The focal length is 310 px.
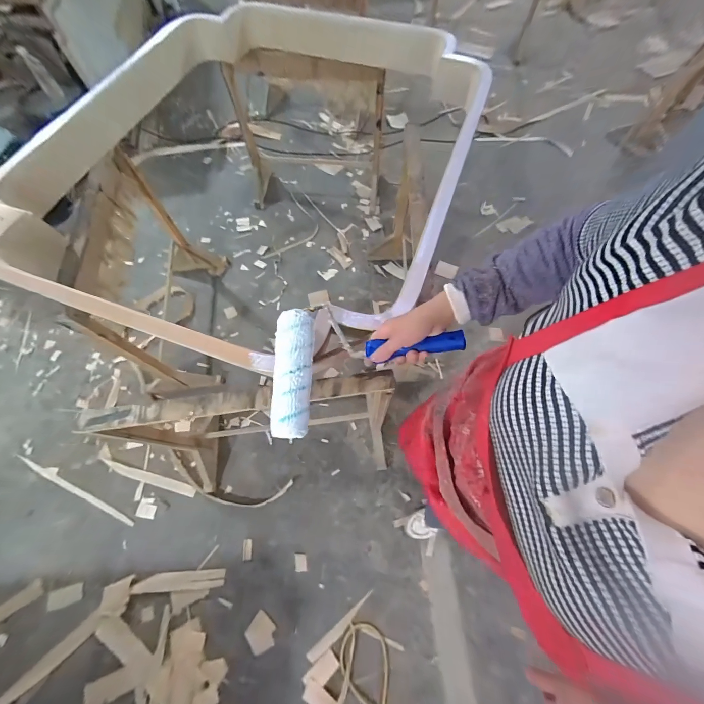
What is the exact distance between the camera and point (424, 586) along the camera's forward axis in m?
1.169

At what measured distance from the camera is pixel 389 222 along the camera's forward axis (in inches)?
78.90

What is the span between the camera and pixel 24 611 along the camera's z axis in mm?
1195

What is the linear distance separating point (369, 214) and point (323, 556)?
1862 mm

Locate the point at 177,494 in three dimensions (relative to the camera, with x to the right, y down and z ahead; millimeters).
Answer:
(-750, 611, 1312)

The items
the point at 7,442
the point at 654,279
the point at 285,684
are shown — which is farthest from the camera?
the point at 7,442

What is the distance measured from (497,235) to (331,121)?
160.0cm

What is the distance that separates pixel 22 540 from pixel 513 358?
2.011m

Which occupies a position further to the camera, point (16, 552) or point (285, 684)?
point (16, 552)

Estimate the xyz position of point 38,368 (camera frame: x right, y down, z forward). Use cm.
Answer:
(-168.6, 9.1, 164.8)

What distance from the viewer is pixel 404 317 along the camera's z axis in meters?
0.475

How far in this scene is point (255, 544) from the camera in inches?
48.96

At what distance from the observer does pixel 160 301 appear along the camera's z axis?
1.738 m

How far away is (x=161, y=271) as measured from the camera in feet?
5.980

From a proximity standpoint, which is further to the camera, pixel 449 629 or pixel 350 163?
pixel 350 163

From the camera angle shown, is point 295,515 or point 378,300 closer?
point 295,515

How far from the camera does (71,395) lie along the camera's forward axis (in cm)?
160.6

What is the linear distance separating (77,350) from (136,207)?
0.867 metres

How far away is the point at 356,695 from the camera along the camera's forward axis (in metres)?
1.064

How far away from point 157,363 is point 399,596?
1311 mm

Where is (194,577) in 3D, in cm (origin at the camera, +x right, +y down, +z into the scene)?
(-61.3, 88.1, 119.4)

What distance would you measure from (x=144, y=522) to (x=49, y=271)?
3.297 ft

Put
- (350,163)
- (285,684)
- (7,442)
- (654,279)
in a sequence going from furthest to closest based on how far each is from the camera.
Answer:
(350,163) > (7,442) > (285,684) > (654,279)
